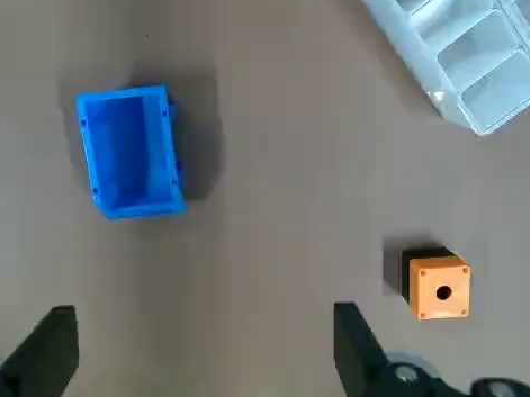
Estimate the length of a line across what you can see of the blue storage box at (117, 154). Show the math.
True span ≈ 11.1 cm
Edge pixels: (87, 159), (173, 147)
Span in the image = √((173 − 87)² + (159 − 147)²) = 87 px
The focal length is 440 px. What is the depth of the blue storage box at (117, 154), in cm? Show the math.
Depth = focal length × true span ÷ span in the image = 440 × 11.1 ÷ 87 = 56.1 cm
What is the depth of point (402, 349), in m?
0.68
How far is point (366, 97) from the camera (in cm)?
61.1
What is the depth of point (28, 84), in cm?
61.3
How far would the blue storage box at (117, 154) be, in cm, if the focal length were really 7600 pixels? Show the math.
Depth = focal length × true span ÷ span in the image = 7600 × 11.1 ÷ 87 = 969.7 cm
